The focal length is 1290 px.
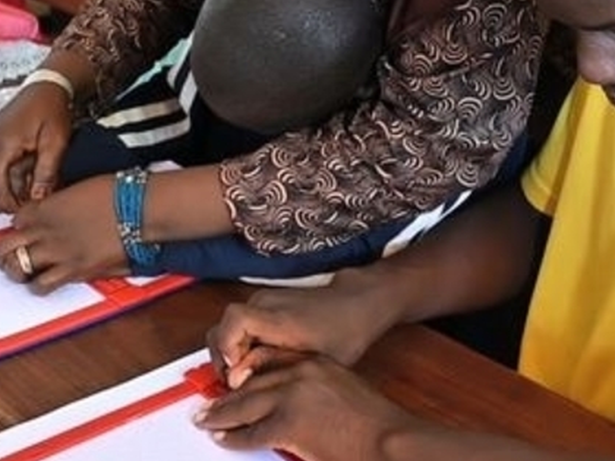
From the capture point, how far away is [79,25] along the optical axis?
1.40 meters

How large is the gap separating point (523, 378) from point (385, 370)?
11cm

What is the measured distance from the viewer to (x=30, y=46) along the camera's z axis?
2487 millimetres

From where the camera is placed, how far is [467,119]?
3.27 ft

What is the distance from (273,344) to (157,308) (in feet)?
0.54

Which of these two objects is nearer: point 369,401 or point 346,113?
point 369,401

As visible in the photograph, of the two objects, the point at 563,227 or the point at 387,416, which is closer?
the point at 387,416

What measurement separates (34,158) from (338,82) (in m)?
0.38

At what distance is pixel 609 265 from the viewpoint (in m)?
1.04

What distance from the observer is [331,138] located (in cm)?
105

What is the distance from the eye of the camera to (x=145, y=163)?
1.29 meters

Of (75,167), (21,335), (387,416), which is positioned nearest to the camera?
(387,416)

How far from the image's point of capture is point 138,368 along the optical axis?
1021 mm

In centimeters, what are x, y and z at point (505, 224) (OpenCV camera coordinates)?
(17, -1, 115)

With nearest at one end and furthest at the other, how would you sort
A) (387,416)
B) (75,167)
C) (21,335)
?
1. (387,416)
2. (21,335)
3. (75,167)

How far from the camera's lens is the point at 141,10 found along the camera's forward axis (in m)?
1.36

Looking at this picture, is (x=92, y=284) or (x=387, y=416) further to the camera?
(x=92, y=284)

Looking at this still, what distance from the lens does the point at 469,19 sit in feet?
3.19

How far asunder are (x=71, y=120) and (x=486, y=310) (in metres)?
0.46

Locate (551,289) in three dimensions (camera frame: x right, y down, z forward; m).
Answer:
(0.21, 0.05, 1.10)

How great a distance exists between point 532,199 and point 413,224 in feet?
0.34

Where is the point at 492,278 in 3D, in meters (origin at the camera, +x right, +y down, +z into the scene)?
(0.16, 0.04, 1.14)

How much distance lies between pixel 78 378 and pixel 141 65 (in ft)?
1.60
